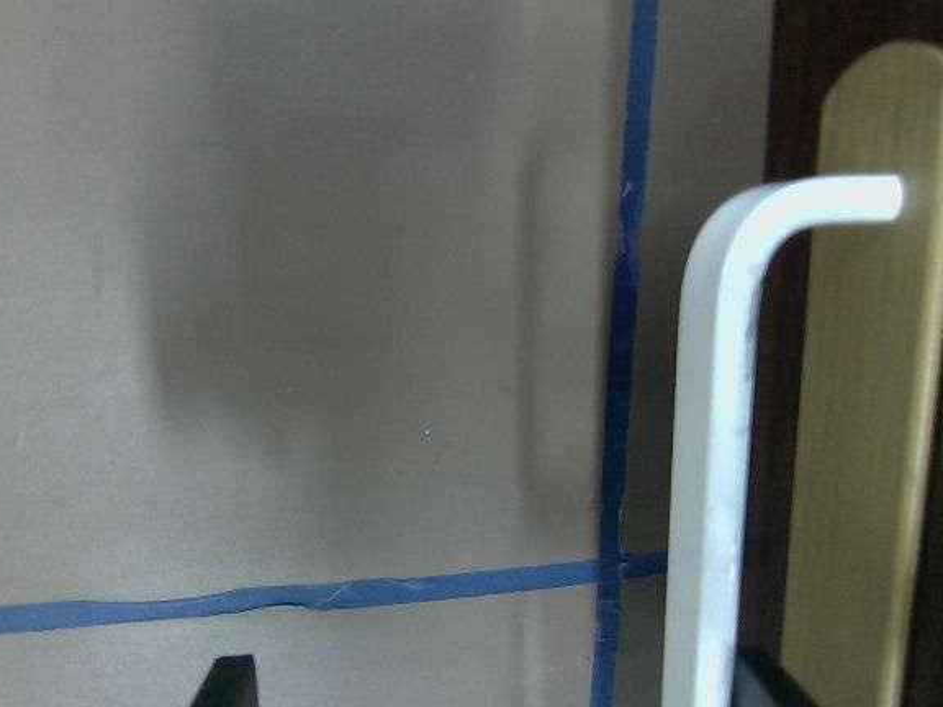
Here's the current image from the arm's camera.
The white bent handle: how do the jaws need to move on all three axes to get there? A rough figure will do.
5 centimeters right; 9 centimeters up; 1 centimeter forward.

